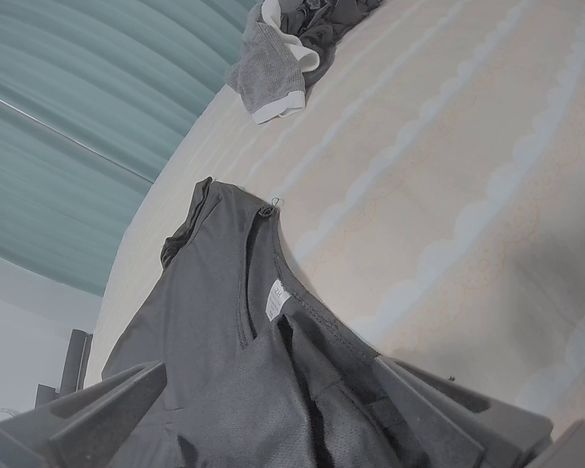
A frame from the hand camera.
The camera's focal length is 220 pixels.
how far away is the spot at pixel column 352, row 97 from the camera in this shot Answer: roughly 21.6 cm
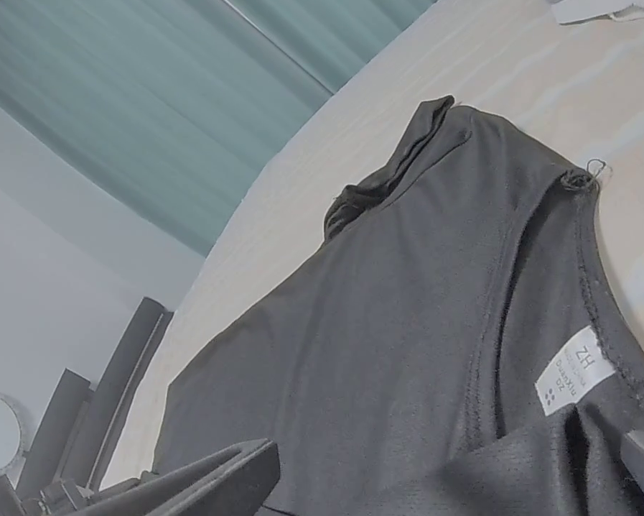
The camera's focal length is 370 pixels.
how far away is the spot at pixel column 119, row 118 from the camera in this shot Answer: roughly 204.8 cm
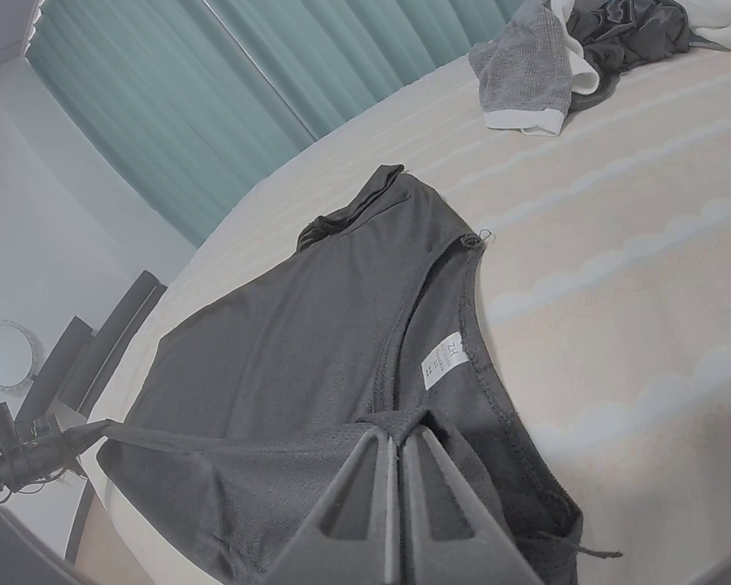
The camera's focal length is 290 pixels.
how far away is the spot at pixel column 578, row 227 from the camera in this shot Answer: roughly 15.0 cm
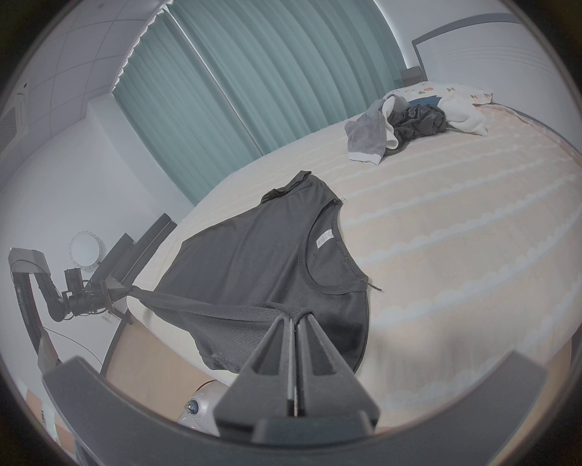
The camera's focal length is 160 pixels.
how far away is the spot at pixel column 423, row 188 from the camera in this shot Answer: roughly 20.9 cm
